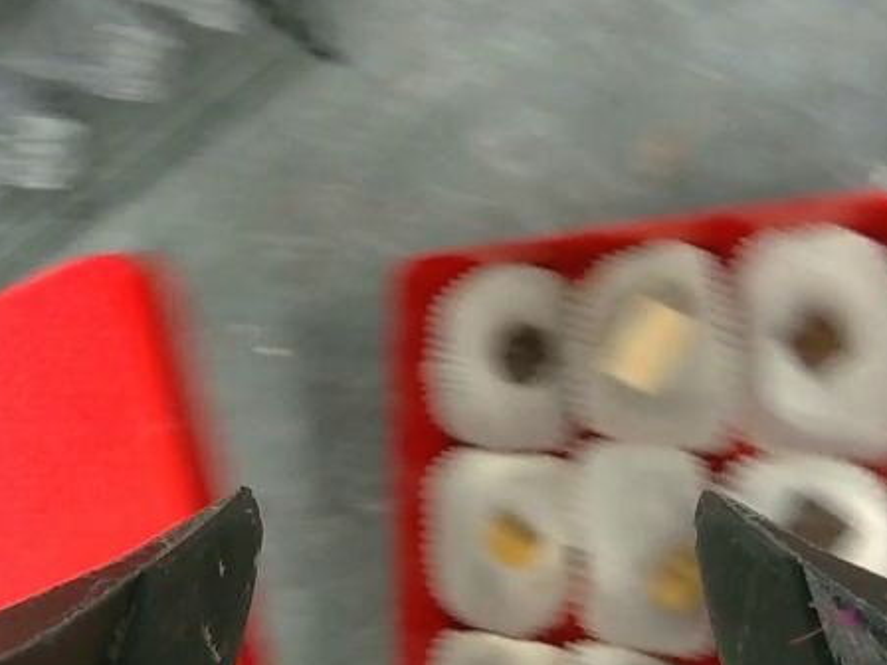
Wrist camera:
Suppose the image is mirrored so that its left and right trade places. Is the red lid at pixel (10,422) then on the left or right side?
right

If someone looks at this photo as it is, which side, right or left, should they search for the red lid at pixel (10,422)?
left

